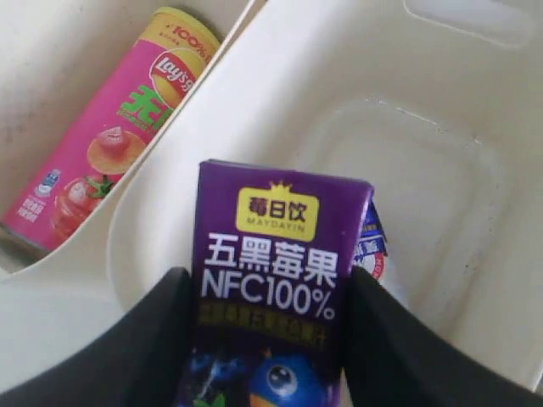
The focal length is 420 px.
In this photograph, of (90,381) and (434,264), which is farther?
(434,264)

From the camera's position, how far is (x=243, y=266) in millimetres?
100

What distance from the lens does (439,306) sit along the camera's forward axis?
0.905 feet

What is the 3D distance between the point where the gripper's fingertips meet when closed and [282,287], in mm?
23

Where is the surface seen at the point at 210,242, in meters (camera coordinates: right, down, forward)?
(-0.014, 0.014, 0.100)

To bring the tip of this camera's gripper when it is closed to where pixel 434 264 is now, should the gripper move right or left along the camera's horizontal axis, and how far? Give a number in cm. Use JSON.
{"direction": "right", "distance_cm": 11.4}

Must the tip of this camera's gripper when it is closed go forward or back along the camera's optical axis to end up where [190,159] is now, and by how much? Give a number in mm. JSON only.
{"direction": "forward", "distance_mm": 100}

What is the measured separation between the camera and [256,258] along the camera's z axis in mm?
99

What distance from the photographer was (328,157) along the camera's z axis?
13.21 inches

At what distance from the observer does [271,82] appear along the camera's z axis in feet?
0.84

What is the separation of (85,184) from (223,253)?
0.24m

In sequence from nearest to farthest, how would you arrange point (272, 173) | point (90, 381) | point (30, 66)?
point (90, 381)
point (272, 173)
point (30, 66)

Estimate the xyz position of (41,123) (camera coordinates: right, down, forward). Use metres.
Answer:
(-0.181, -0.050, 0.337)

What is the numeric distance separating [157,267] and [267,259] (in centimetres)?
12.7

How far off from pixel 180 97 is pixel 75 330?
0.636ft

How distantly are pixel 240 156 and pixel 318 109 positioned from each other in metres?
0.10

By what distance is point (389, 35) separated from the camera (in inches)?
11.51

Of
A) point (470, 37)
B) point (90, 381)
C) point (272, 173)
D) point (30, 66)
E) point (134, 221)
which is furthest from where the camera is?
point (30, 66)

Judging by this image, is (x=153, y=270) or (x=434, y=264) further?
(x=434, y=264)

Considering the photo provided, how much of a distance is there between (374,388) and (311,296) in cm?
3.5

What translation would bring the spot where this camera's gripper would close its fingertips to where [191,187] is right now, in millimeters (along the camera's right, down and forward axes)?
(-42, -31, 109)

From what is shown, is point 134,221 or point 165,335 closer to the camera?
point 165,335

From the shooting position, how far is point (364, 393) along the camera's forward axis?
62mm

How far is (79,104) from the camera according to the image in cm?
35.5

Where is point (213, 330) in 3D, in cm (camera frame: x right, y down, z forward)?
(-1.4, 3.5, 10.2)

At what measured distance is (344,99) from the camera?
343 millimetres

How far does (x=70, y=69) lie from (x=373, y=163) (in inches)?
9.90
